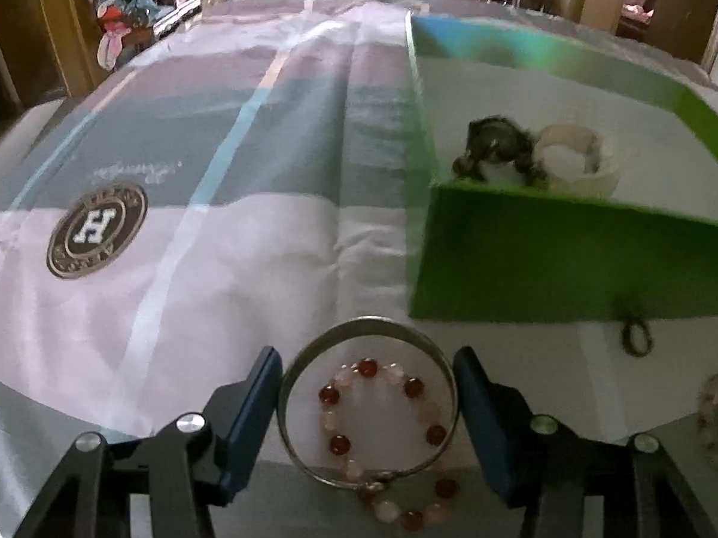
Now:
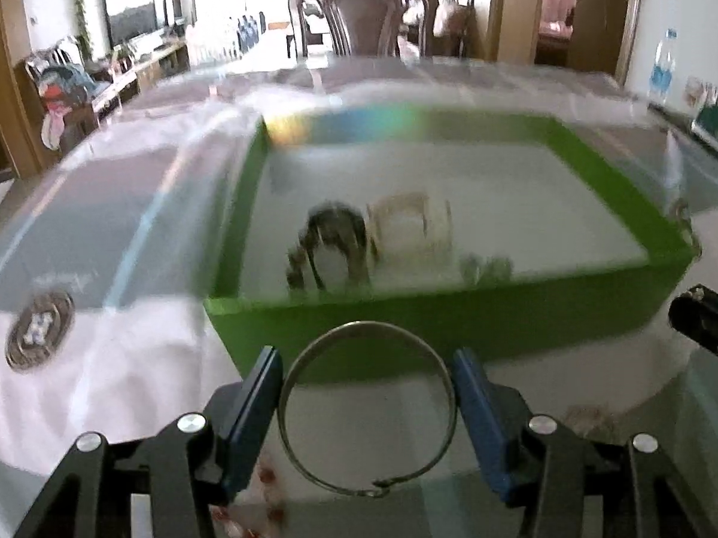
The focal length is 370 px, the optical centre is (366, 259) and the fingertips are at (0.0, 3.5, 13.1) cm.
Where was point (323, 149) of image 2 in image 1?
[469, 64]
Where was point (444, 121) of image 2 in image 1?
[594, 65]
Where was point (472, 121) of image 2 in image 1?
[614, 68]
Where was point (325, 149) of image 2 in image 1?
[471, 65]
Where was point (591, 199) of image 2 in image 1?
out of view
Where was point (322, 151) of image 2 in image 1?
[468, 67]
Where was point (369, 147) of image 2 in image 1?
[516, 73]
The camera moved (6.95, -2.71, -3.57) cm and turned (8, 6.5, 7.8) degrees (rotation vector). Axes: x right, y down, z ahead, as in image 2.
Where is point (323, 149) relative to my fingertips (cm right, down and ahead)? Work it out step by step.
In image 1: (469, 64)
Lens distortion: too large to triangulate
Estimated depth ≈ 31.0 cm
Right of the camera ≈ -3.8 cm
Down from the camera ≈ -9.6 cm
From the fingertips = (right, down, depth) − fingertips = (-3.8, -9.6, 31.0) − (0.0, 3.5, 13.1) = (-3.8, -13.1, 17.9) cm
Between the fingers? no
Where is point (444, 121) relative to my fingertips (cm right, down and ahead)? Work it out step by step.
In image 1: (594, 65)
Lens distortion: too large to triangulate
Estimated depth ≈ 30.6 cm
Right of the camera ≈ 6.9 cm
Down from the camera ≈ -12.2 cm
From the fingertips = (right, down, depth) − fingertips = (6.9, -12.2, 30.6) − (0.0, 3.5, 13.1) = (6.9, -15.7, 17.5) cm
Between the fingers? no
